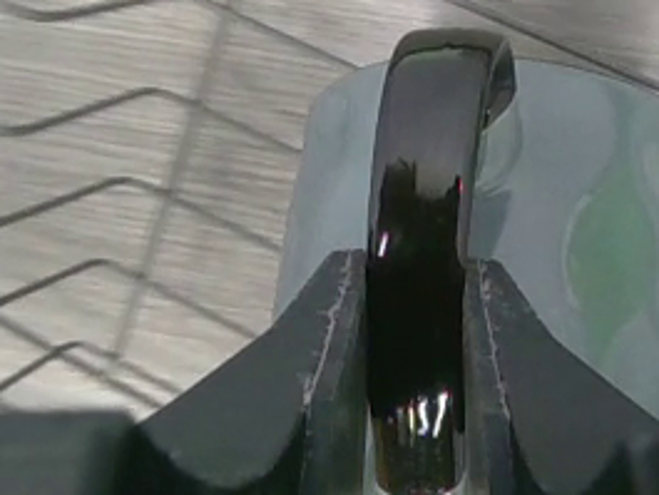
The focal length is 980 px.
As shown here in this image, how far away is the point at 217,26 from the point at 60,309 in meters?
0.12

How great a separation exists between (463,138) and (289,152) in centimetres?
18.2

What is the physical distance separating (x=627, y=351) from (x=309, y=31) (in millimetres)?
165

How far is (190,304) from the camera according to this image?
0.34 metres

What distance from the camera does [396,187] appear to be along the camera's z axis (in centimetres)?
13.3

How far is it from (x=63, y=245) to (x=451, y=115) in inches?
9.64

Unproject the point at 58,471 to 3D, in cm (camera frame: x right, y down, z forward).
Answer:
(-0.9, 0.8, 3.5)

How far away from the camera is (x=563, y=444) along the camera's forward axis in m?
0.07

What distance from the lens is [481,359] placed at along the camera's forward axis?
9.9cm

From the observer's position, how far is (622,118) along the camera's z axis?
17.8 centimetres

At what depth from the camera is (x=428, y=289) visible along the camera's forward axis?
13.1cm

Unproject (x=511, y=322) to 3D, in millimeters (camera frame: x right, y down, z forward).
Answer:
(20, 8, 109)

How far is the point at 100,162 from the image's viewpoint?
1.104 ft

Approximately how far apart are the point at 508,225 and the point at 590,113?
30 mm

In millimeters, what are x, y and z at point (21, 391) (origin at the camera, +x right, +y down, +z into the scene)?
(-113, 52, 379)

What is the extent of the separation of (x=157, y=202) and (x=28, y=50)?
0.07 meters

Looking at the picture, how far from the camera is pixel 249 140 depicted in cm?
31.4

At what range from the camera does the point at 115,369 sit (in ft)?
1.18
